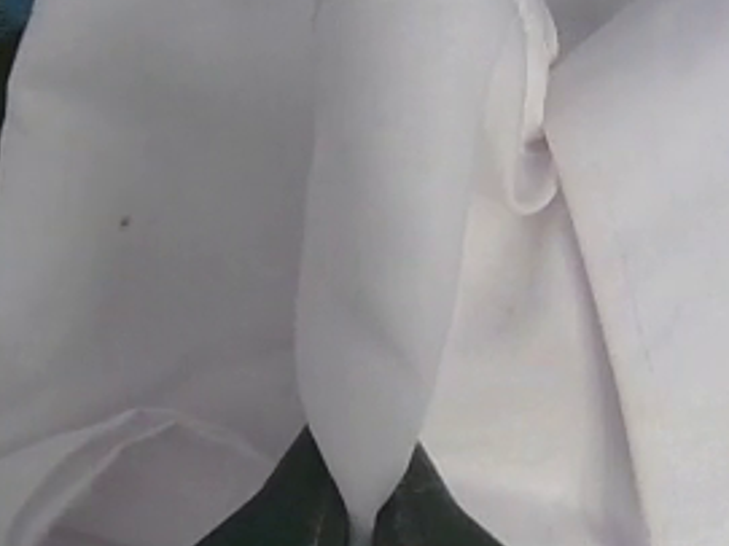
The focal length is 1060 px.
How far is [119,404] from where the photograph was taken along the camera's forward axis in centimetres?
19.5

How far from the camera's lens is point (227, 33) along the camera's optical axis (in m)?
0.197

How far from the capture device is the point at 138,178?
19.9 centimetres

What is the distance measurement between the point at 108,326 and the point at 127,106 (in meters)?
0.041

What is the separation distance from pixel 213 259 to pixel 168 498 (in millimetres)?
45

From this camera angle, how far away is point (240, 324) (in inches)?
7.81

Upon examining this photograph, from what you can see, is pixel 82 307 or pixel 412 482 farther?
pixel 82 307

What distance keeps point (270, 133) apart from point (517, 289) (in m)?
0.065

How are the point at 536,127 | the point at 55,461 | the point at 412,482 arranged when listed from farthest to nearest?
the point at 55,461 > the point at 536,127 > the point at 412,482

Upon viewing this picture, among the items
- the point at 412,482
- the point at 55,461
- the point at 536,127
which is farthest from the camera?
the point at 55,461

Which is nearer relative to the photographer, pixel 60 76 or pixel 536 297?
pixel 536 297

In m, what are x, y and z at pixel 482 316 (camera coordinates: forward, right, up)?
(0.155, 0.017, -0.006)

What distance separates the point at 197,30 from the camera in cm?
19.7

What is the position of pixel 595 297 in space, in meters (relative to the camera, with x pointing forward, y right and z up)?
(0.157, 0.034, -0.004)

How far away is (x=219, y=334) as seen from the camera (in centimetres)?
19.8

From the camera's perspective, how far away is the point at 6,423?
0.193 m

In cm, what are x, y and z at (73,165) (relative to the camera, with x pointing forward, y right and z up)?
(19.6, -5.4, 2.0)

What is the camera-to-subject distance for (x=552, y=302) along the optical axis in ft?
0.518

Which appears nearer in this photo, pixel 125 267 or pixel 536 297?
pixel 536 297

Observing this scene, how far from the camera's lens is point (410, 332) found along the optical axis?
11.9 centimetres

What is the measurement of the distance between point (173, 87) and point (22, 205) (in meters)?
0.035

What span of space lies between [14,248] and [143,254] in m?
0.023

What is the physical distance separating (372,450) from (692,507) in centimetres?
7.1
